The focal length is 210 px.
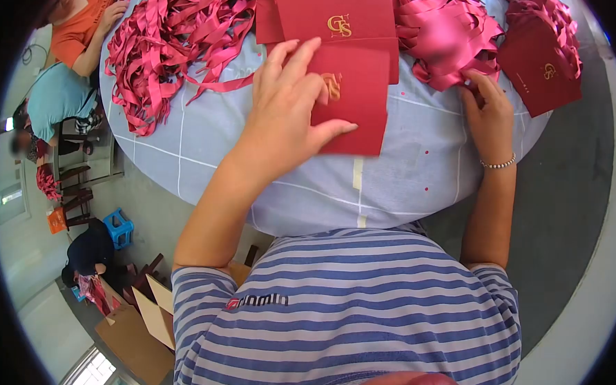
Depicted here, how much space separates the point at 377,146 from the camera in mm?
254

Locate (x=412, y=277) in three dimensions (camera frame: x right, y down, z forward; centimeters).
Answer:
(10.4, 8.7, 18.4)

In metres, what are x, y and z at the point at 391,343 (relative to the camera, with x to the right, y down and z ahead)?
(0.064, 0.119, 0.126)

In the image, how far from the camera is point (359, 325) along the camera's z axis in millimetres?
149

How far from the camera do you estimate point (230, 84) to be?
0.270 m

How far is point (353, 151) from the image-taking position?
0.255 meters

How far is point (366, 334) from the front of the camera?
0.454ft

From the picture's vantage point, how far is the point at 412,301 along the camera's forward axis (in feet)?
0.530

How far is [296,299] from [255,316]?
4.3 cm

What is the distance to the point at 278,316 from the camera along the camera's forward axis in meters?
0.169

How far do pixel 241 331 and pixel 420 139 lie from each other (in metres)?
0.311

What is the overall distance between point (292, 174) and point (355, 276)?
161 millimetres

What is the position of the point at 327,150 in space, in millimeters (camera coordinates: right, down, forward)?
(23, -49, 245)

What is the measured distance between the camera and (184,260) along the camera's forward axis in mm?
241

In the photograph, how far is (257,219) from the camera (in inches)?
12.56

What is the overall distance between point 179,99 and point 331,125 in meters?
0.274

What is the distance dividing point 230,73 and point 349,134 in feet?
0.675
